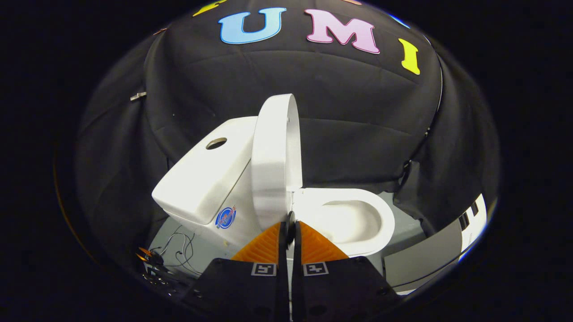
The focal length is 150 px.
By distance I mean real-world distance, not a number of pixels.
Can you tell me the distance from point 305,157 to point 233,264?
0.785 meters

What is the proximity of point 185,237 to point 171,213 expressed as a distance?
0.815 meters

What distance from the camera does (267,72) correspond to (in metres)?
0.501

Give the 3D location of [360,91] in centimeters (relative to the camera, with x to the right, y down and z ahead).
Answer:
(33.0, -41.2, 55.1)

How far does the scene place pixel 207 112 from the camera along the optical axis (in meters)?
0.617

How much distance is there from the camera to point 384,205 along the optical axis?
47.9 cm

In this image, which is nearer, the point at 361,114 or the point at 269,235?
the point at 269,235

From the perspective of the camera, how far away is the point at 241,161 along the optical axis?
258 millimetres

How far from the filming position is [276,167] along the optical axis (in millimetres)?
126

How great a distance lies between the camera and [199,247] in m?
0.633

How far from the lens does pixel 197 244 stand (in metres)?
0.645

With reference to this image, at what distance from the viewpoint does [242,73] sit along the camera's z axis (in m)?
0.497

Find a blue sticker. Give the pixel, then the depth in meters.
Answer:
(226, 218), 0.207 meters

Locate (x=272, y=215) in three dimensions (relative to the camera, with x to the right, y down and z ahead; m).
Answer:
(-0.018, 0.054, 0.136)

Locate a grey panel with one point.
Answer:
[425, 257]

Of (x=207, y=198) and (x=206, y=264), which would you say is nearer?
(x=207, y=198)

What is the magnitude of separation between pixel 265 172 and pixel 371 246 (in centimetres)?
49.1

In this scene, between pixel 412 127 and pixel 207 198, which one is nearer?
pixel 207 198

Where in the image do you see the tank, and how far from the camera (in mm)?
(203, 176), 196 mm

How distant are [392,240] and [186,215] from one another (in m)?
1.090
